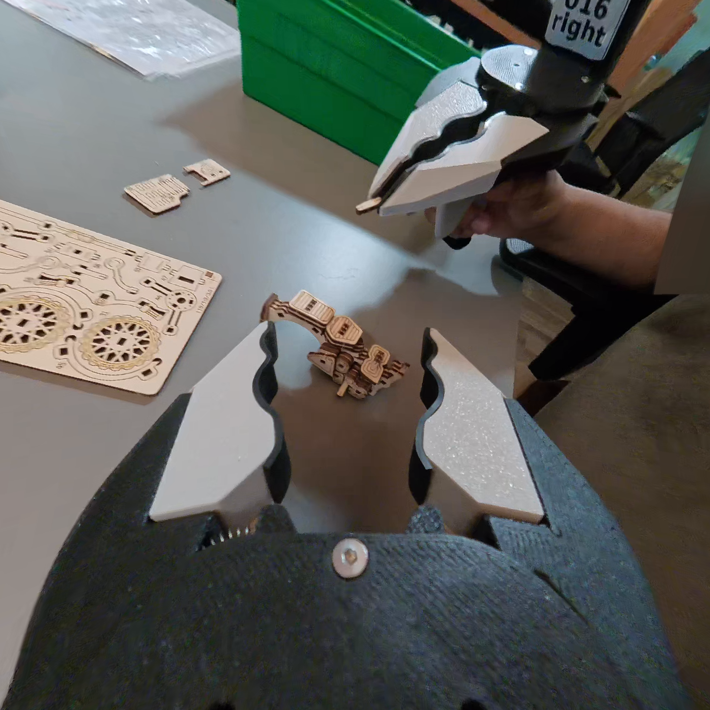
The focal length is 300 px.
Q1. Depth of the spot at pixel (227, 115) from the viewer? Give it in millimeters.
A1. 301 mm

Q2. For the spot at pixel (321, 27) and the spot at pixel (413, 176), whose distance to the camera is larger?
A2. The spot at pixel (321, 27)

Q3. Give me the depth of the spot at pixel (466, 404). Give it in millimeters.
A3. 87 mm

